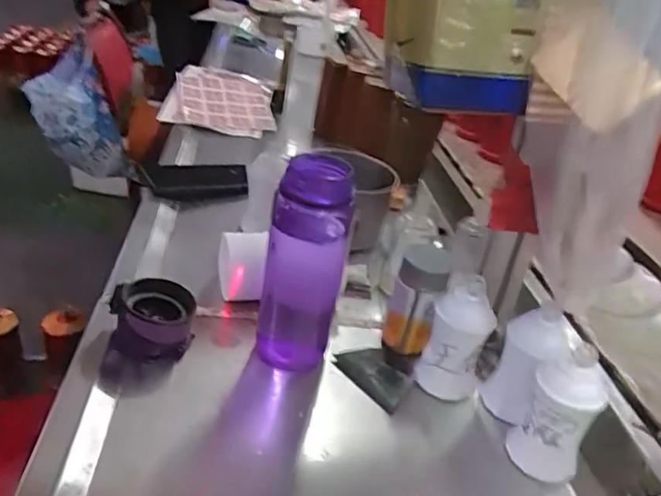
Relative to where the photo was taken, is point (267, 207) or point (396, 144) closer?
point (267, 207)

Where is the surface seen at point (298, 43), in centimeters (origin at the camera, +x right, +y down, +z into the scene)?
(-10.5, -68.7, 192.3)

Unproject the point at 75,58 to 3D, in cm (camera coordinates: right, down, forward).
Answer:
(-57.3, -42.5, 131.6)

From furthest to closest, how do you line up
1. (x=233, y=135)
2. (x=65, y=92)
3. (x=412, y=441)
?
(x=65, y=92)
(x=233, y=135)
(x=412, y=441)

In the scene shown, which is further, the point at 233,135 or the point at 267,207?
the point at 233,135

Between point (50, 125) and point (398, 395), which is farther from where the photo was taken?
point (50, 125)

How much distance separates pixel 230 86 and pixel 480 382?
822mm

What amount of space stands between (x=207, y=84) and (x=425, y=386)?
838 mm

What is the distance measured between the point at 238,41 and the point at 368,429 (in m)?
1.556

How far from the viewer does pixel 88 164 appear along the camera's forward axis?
1.344 metres

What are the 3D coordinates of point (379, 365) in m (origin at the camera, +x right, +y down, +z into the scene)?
(0.049, 0.116, 0.562)

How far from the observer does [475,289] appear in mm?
502

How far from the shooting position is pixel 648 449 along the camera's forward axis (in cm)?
46.7

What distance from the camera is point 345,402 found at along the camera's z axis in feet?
1.761

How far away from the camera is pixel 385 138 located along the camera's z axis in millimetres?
1138

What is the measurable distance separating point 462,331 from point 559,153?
0.575 ft

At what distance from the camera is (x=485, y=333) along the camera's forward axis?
50.3cm

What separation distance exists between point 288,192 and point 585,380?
11.04 inches

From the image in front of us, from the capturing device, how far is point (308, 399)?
0.540 m

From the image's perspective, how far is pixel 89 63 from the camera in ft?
4.286

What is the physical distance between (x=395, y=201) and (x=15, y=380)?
893 mm

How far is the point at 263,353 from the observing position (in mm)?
549

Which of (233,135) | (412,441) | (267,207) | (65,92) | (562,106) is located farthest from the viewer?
(65,92)
